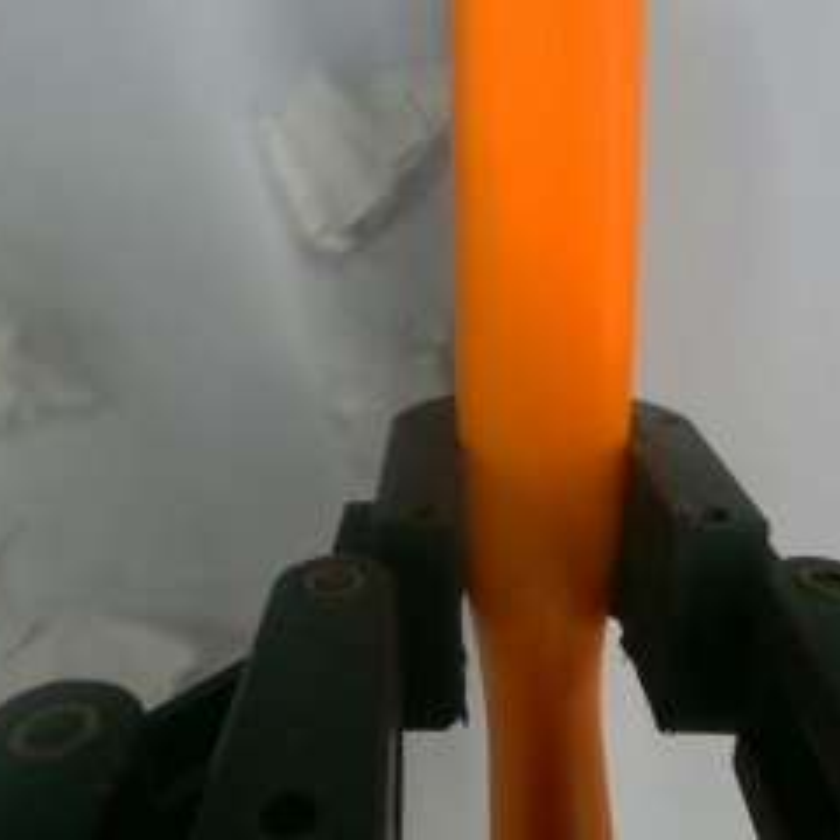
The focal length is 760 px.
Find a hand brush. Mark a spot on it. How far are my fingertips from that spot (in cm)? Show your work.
Where the fingertips would meet: pixel (527, 477), depth ~ 11.2 cm
Hand brush: pixel (547, 264), depth ~ 8.5 cm
Ahead = object depth - fingertip depth = 8.5 - 11.2 = -2.7 cm
Right of the fingertips ~ 0.0 cm
Down from the fingertips ~ -2.6 cm
Distance = sqrt(ahead**2 + right**2 + down**2) = sqrt((-2.7)**2 + 0.0**2 + (-2.6)**2) = 3.7 cm
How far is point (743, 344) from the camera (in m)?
0.163
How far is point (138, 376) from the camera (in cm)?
14.5
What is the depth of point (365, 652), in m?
0.063
